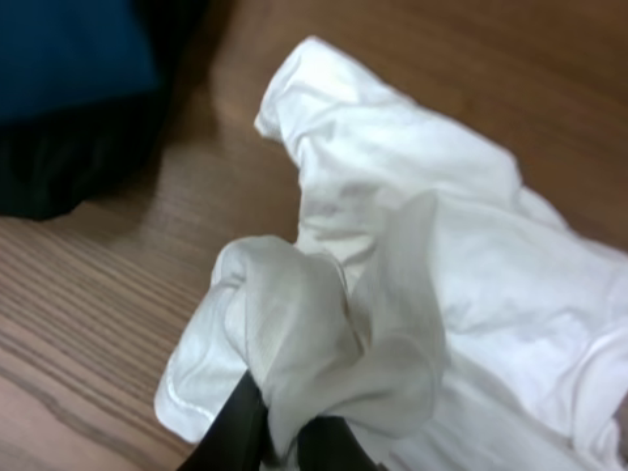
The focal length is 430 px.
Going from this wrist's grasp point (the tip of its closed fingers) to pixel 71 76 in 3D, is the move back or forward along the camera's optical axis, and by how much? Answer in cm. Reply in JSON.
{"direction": "forward", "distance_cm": 12.2}

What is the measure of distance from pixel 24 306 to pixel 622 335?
0.420 m

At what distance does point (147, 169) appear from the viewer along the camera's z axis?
0.302m

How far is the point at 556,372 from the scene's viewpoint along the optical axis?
302 millimetres

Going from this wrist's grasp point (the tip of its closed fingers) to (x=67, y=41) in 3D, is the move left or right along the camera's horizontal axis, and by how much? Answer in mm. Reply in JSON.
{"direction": "left", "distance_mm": 118}

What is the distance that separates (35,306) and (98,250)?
0.059 m

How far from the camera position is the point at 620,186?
0.339 metres

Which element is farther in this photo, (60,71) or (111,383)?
(111,383)

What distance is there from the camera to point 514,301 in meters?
0.291

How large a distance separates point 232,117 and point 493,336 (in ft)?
0.794

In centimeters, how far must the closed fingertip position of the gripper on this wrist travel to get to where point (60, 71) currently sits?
21.0

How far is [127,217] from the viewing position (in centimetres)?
29.8

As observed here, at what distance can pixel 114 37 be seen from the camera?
21.2 cm

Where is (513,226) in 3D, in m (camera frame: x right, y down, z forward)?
(0.140, -0.006, 0.308)

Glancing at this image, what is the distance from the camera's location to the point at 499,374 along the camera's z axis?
0.981 feet

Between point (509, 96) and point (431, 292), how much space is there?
0.549 feet

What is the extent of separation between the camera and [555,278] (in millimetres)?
299

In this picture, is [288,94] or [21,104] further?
[288,94]

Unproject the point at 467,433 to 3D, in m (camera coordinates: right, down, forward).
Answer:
(0.103, 0.134, 0.292)

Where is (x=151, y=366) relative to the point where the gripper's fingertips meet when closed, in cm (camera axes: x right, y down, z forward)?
(-10.8, 5.9, 19.8)

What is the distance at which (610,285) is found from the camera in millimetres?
308

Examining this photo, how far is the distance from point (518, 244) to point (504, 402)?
0.109 metres

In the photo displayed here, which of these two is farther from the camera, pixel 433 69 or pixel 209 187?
pixel 433 69

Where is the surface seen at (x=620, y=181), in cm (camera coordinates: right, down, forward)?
(23.4, -4.2, 33.9)

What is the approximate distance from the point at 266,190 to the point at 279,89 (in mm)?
74
